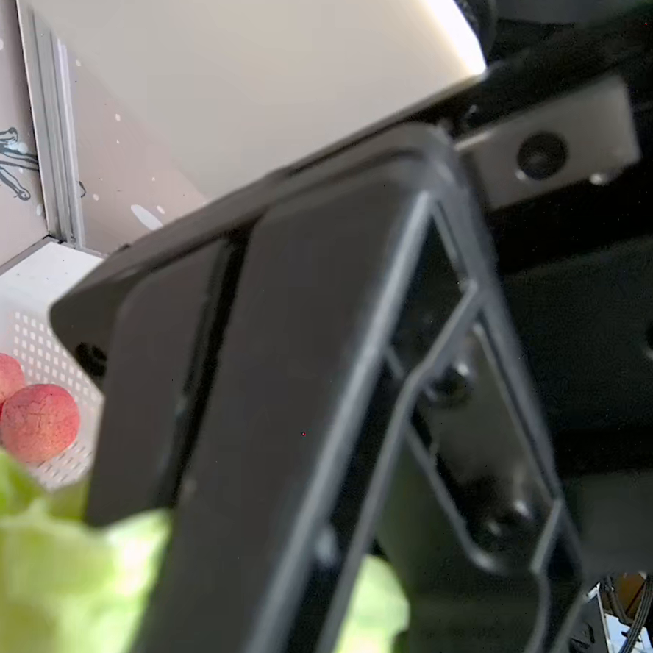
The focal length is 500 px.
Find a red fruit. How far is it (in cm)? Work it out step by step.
Pixel: (40, 424)
Edge pixels: (18, 392), (59, 453)
Size in the image = √((59 − 18)² + (453 − 392)²) = 73 px
Actual size ≈ 6.5 cm
Depth = focal length × actual size ÷ size in the image = 500 × 6.5 ÷ 73 = 44.5 cm
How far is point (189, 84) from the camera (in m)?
0.073
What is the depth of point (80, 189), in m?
0.807
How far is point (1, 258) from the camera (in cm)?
75.4
